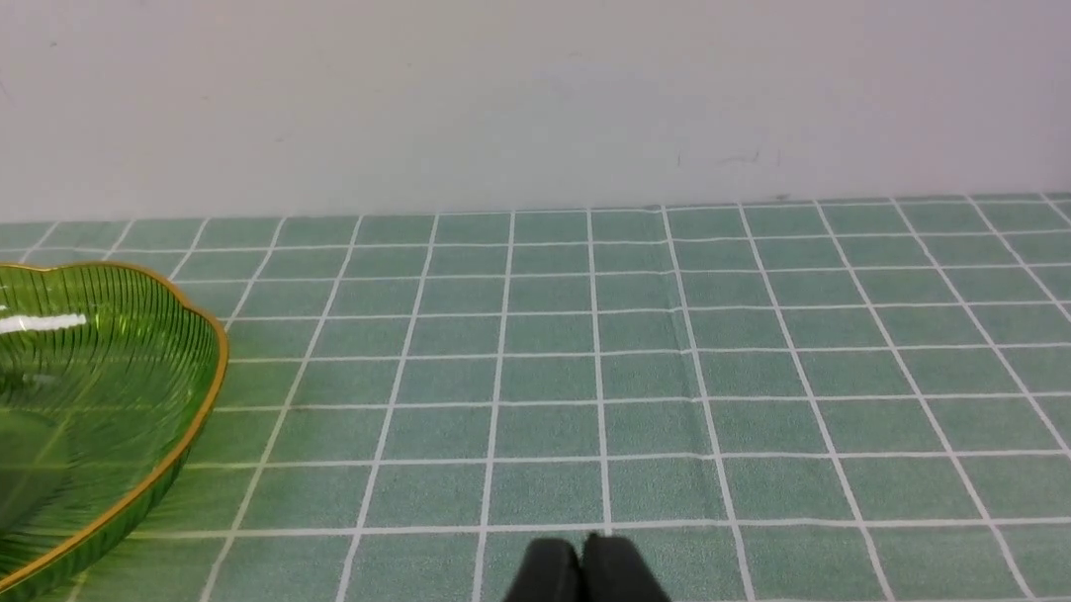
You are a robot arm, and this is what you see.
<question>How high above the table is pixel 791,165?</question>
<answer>Relative to the table, the height of pixel 791,165 is 0.024 m.</answer>
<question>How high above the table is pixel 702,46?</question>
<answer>Relative to the table, the height of pixel 702,46 is 0.098 m.</answer>
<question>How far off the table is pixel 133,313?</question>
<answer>Relative to the table, the height of pixel 133,313 is 0.022 m.</answer>
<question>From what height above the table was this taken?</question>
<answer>The lens's height over the table is 0.253 m.</answer>
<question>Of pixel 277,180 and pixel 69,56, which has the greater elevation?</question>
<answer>The one that's higher is pixel 69,56.</answer>
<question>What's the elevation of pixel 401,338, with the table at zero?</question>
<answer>Measured up from the table, pixel 401,338 is at 0.000 m.</answer>
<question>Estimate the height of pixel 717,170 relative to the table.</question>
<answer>Measured up from the table, pixel 717,170 is at 0.022 m.</answer>
